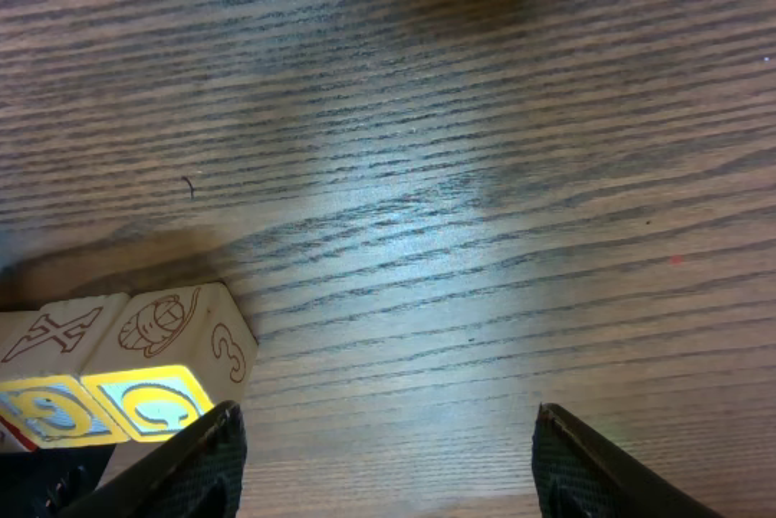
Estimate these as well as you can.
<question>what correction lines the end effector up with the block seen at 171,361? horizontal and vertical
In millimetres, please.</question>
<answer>51 left, then 2 up</answer>
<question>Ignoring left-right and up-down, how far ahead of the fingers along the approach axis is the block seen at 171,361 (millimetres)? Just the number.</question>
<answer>18</answer>
